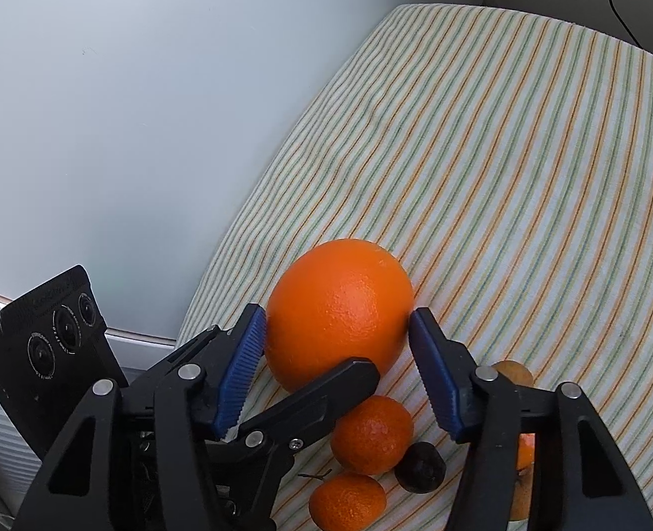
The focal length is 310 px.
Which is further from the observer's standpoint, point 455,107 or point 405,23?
point 405,23

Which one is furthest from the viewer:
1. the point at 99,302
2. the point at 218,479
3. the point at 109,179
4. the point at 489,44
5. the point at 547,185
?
the point at 99,302

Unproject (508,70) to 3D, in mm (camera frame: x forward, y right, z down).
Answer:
(129, 107, -111)

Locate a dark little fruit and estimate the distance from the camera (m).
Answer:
[421, 467], 0.106 m

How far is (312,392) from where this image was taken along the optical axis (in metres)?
0.093

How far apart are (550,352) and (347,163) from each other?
155mm

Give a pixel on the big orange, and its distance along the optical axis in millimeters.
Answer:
[339, 311], 107 millimeters

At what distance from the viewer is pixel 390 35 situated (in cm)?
19.4

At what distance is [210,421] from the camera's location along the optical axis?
6.5cm

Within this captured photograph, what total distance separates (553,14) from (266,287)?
0.464 m

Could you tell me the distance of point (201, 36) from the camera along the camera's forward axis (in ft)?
0.517

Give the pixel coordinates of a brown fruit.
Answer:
(511, 374)

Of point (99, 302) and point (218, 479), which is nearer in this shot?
point (218, 479)

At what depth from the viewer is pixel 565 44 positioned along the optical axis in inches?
4.15

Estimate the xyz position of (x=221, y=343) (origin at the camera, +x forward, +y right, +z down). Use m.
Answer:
(0.091, -0.033, 0.025)

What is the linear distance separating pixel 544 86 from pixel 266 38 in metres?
0.196

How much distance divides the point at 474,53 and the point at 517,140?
7.8cm

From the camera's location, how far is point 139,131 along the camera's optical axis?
0.172 meters

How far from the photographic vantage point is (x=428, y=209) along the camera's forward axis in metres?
0.146

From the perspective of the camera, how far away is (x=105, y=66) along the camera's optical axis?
5.11 inches
